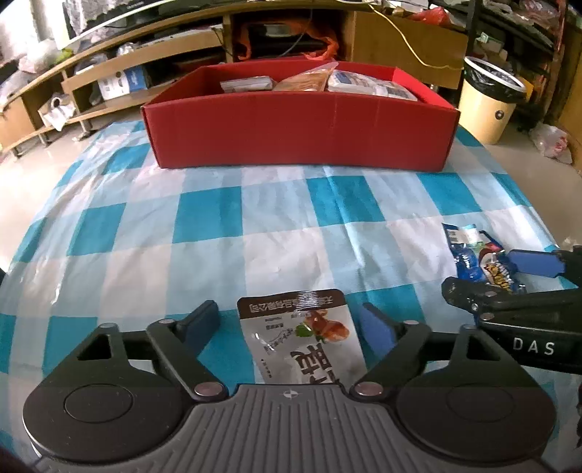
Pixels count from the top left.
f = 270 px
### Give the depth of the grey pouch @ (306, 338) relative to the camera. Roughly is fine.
Roughly 15 centimeters.

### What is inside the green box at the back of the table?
The box is red; it holds some packets.

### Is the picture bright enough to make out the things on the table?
Yes, it's well lit and clear.

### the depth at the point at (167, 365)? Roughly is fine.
Roughly 7 centimeters.

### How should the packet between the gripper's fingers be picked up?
Close the fingers gently on its sides so the soft packet isn't crushed or burst.

